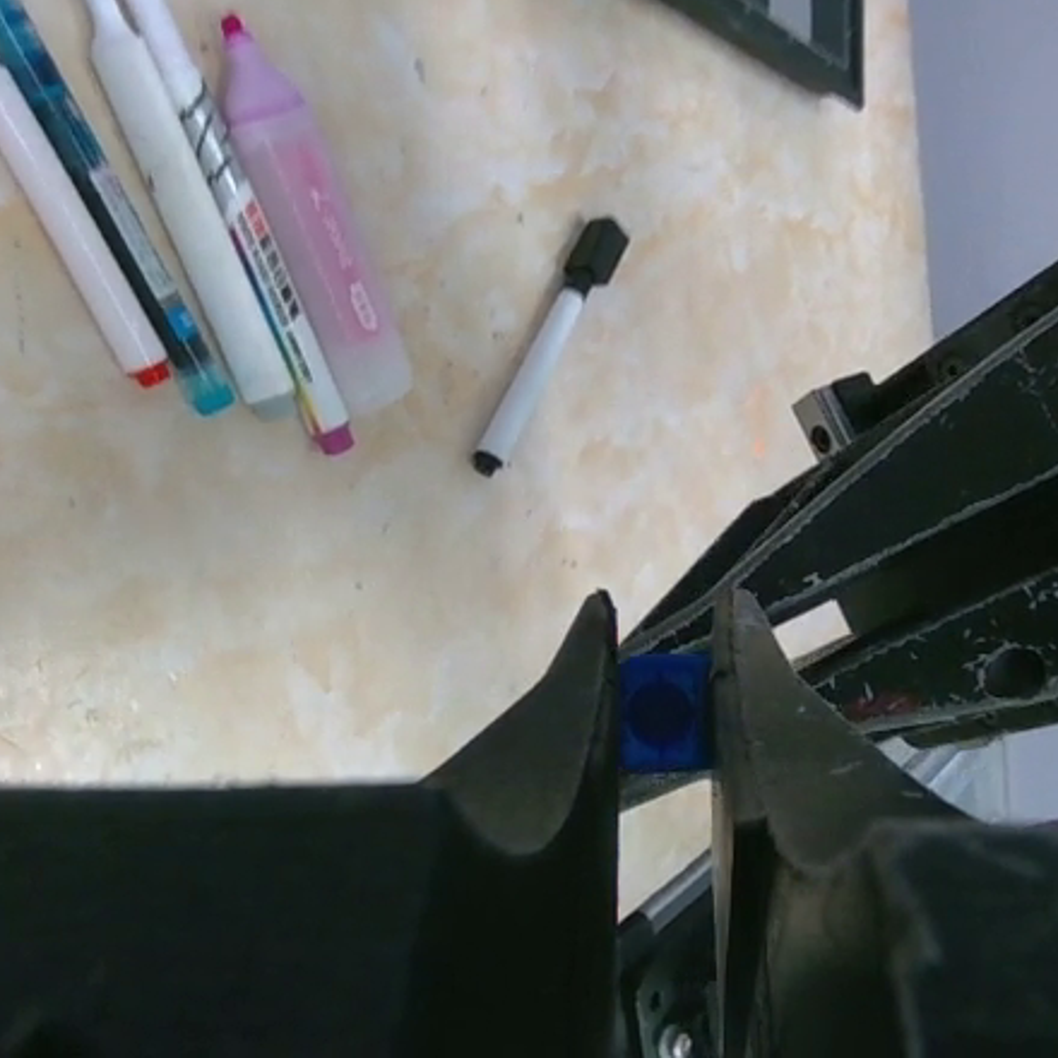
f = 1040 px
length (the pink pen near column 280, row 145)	10 cm
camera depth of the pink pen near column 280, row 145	26 cm
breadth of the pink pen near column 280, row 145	2 cm
